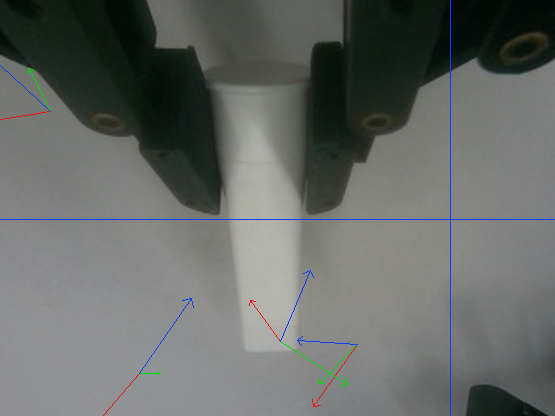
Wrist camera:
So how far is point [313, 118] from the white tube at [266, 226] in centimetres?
3.1
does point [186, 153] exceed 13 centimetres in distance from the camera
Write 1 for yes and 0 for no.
0
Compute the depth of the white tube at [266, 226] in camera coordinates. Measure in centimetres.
8.9
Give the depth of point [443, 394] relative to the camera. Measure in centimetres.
22.6
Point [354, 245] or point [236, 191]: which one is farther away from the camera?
point [354, 245]
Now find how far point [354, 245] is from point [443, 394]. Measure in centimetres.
13.3
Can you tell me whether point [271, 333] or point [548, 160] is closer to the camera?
point [271, 333]
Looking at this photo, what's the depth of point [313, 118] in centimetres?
6.7
